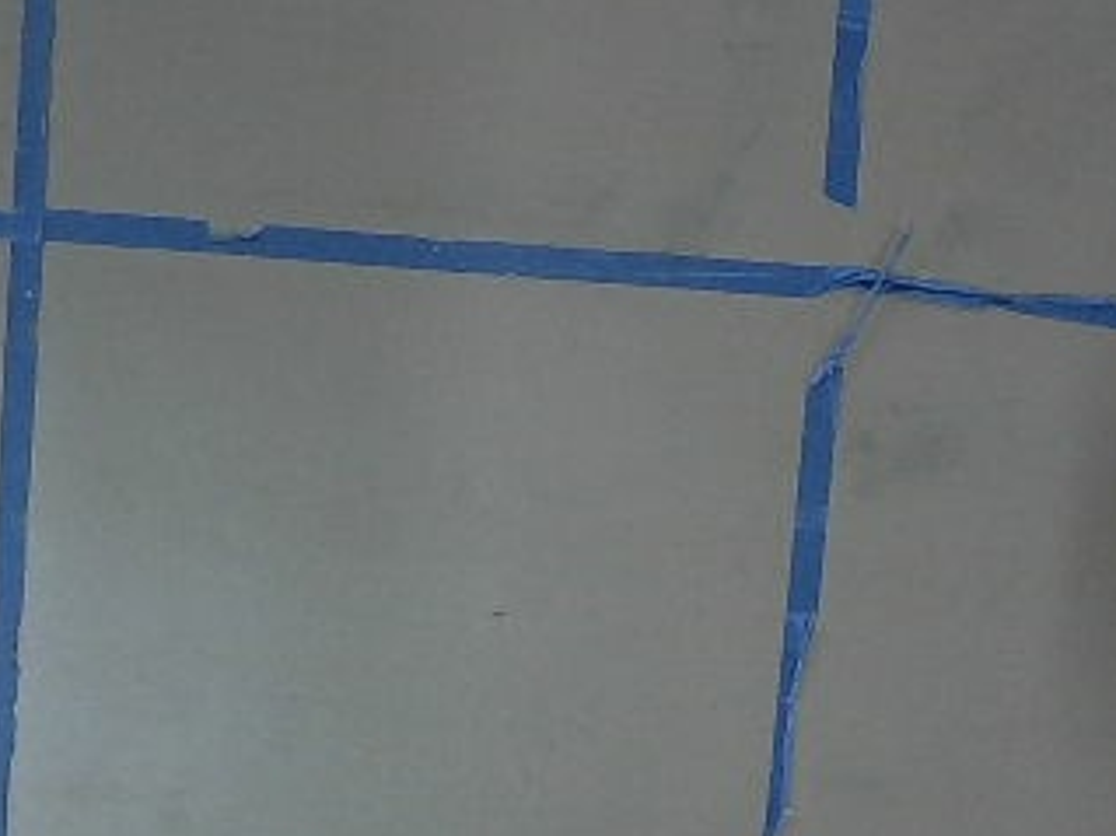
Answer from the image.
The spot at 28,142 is 0.0cm above the table.
